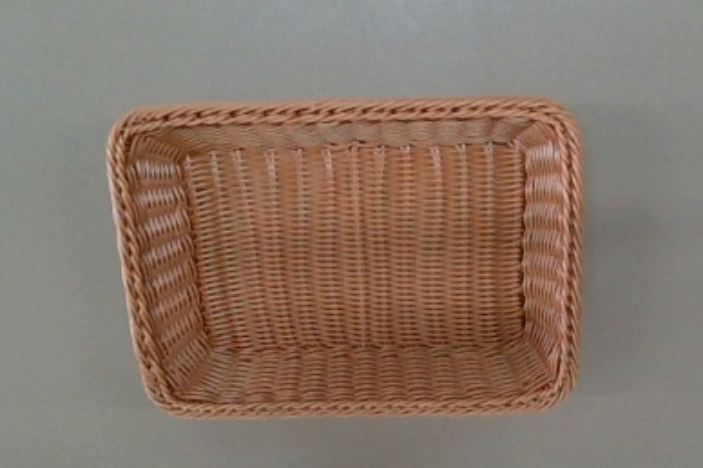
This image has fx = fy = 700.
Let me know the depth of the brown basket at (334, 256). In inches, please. The brown basket at (334, 256) appears at a camera distance of 23in.
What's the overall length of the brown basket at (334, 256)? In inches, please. Lengthwise, the brown basket at (334, 256) comes in at around 13in.
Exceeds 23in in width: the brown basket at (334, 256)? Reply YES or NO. NO
